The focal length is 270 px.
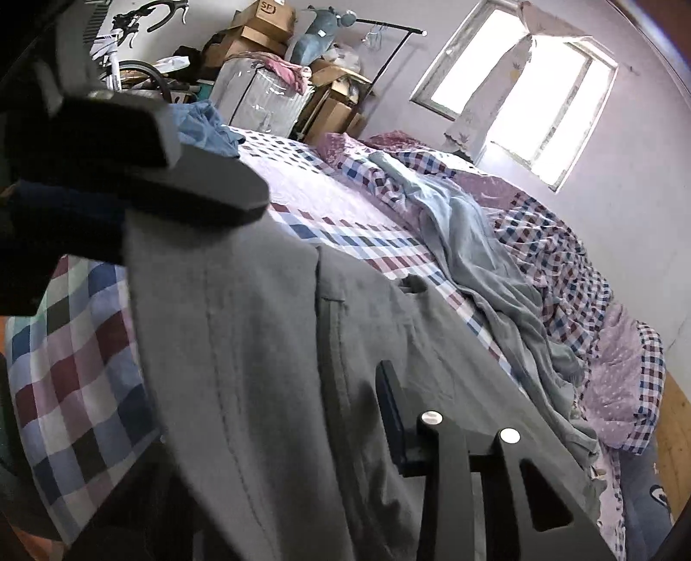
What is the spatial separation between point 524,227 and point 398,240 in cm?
49.9

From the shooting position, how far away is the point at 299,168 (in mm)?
554

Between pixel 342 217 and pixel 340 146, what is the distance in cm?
44.3

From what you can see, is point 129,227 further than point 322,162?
No

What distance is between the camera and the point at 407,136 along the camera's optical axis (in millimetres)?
1106

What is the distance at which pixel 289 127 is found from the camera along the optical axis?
1.125m

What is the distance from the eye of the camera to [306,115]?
1.162 meters

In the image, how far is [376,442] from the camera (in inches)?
4.53

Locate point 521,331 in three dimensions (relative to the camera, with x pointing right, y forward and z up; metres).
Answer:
(0.316, 0.386, -0.056)

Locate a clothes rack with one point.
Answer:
(392, 26)

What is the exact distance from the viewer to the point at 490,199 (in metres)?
0.732

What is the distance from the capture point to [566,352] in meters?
0.443

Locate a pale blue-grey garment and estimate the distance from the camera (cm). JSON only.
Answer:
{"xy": [483, 258], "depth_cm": 56.2}

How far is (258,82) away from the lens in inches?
31.49

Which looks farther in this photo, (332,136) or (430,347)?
(332,136)

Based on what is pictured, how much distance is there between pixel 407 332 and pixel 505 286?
41.5cm

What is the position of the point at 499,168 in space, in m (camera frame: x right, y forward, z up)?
(0.790, 1.028, 0.652)

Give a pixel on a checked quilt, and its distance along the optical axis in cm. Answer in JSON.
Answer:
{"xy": [561, 268], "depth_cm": 63.2}

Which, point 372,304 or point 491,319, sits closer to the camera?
point 372,304

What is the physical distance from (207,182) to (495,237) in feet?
2.488
